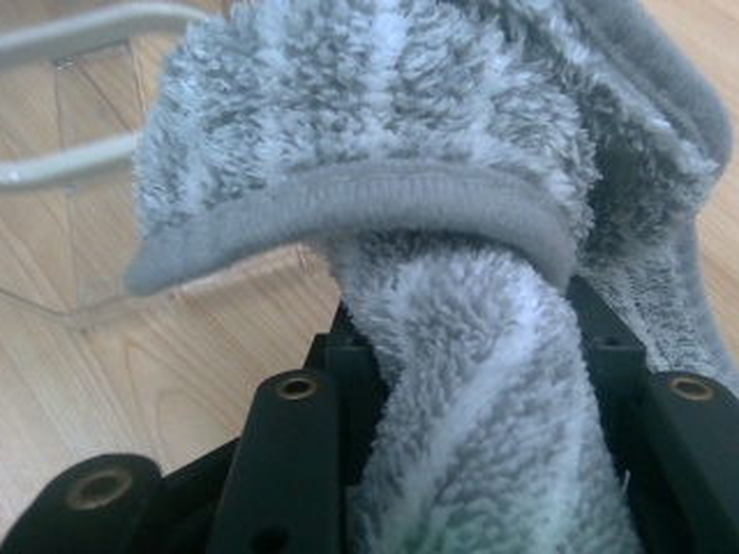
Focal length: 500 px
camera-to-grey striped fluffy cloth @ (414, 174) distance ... 68 millimetres.
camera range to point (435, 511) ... 61 millimetres.
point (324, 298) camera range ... 220 millimetres.
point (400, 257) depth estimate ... 73 millimetres.
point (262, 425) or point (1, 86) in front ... Point (262, 425).
